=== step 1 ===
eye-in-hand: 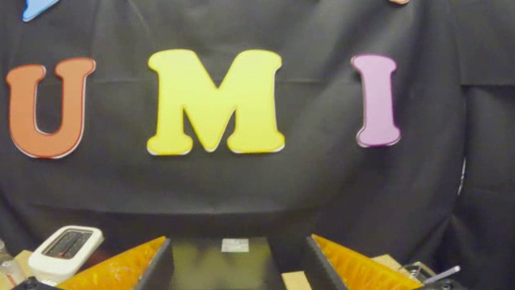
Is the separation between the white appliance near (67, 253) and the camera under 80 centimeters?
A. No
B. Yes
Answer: B
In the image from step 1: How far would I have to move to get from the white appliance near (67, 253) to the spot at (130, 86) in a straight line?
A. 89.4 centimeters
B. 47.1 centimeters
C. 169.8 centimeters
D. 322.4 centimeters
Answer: B
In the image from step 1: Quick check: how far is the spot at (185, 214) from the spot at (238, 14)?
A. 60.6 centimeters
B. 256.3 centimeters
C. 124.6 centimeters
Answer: A
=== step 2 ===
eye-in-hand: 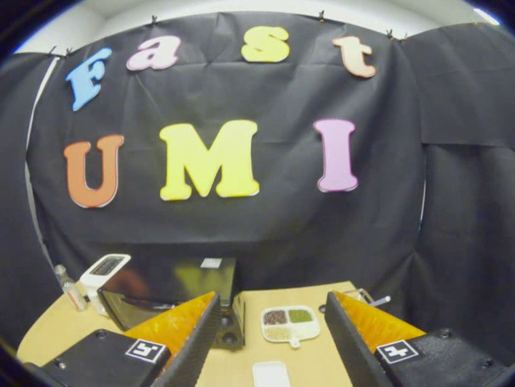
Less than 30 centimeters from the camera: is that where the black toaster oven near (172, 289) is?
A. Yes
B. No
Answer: B
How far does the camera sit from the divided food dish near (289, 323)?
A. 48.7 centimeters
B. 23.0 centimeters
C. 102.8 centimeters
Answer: A
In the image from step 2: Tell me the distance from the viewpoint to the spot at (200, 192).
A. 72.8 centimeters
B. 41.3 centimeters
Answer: A
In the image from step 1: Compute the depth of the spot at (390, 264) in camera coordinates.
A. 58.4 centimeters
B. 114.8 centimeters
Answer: A
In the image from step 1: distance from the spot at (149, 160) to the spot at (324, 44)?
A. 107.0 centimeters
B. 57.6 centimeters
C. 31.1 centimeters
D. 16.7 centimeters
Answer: B
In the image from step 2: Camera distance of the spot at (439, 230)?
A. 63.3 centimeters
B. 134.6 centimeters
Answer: A
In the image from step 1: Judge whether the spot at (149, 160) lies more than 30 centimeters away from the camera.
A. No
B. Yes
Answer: B
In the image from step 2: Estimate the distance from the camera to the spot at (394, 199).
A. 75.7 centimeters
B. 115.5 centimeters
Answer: A
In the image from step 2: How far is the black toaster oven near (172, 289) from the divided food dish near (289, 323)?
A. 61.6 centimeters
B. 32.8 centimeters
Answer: B
